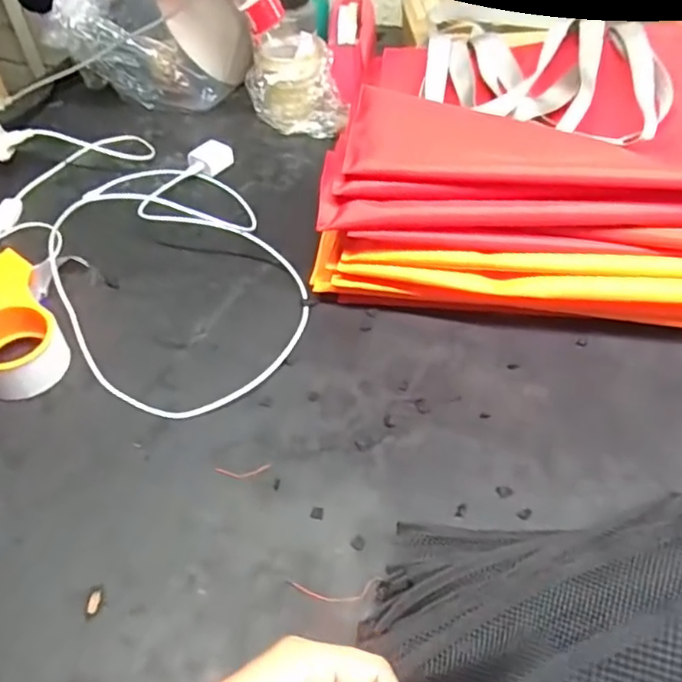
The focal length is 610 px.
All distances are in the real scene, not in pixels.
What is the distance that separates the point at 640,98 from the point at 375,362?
0.40 m

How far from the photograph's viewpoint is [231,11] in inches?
34.16

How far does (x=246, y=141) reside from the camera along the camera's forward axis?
86.4 centimetres

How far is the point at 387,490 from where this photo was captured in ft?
1.61

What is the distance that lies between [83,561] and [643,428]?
46.6cm

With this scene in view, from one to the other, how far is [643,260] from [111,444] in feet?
1.64

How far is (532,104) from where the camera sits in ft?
2.26

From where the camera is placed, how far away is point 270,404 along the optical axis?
0.56 meters

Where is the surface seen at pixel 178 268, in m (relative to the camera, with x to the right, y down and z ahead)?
(-0.183, -0.081, 0.685)

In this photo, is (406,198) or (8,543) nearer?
(8,543)

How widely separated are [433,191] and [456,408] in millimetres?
198

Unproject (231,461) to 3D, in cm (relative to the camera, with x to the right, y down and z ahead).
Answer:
(-9.2, 10.1, 51.2)

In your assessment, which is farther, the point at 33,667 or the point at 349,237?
the point at 349,237

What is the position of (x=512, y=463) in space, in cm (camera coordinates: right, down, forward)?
(14.2, 10.1, 50.5)

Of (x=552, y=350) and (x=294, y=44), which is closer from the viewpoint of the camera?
(x=552, y=350)

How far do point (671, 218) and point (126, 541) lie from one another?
1.714 feet

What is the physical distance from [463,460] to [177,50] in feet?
2.31

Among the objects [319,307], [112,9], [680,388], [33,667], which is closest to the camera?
[33,667]

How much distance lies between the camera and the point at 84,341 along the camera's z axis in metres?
0.61

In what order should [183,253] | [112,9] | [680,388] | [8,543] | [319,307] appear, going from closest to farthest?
1. [8,543]
2. [680,388]
3. [319,307]
4. [183,253]
5. [112,9]

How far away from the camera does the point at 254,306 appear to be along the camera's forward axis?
0.65 meters

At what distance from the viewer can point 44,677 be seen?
40.4 cm

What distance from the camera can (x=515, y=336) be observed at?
1.965 ft
